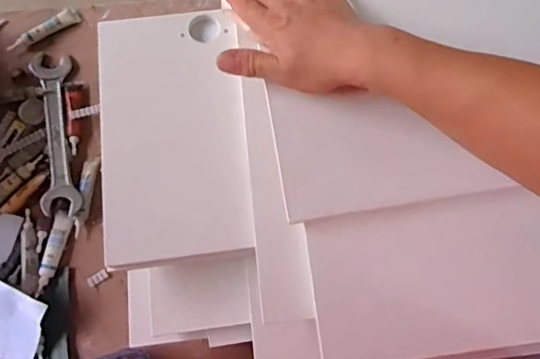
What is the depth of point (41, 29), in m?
0.77
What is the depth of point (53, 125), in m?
0.71
